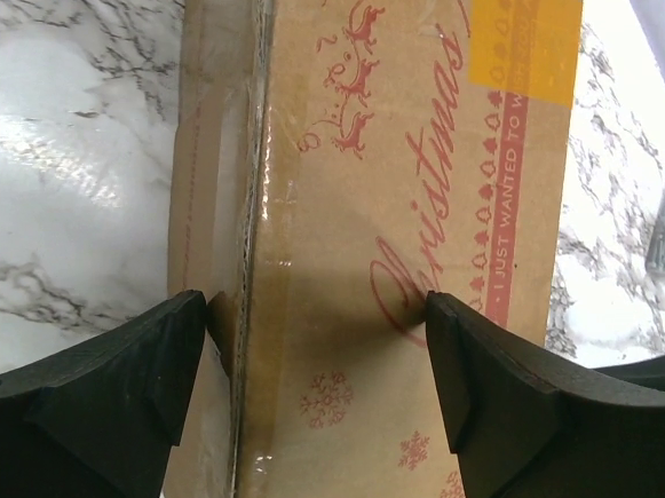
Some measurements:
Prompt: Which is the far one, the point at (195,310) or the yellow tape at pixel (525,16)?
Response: the yellow tape at pixel (525,16)

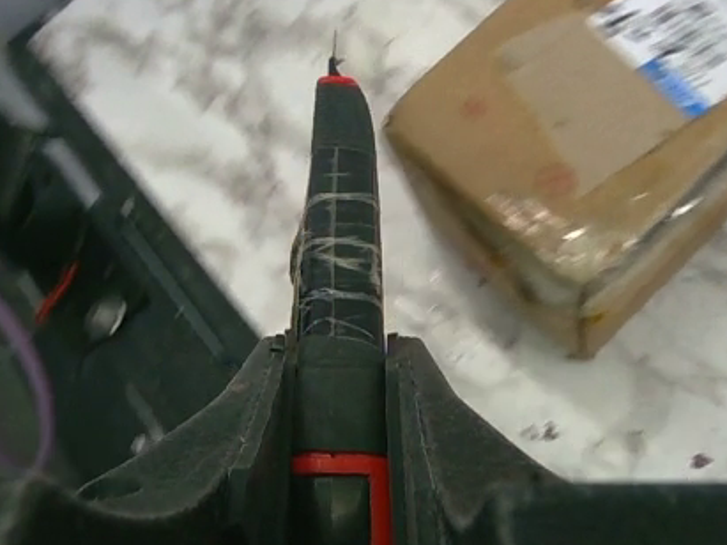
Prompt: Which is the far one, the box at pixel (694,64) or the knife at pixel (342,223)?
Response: the box

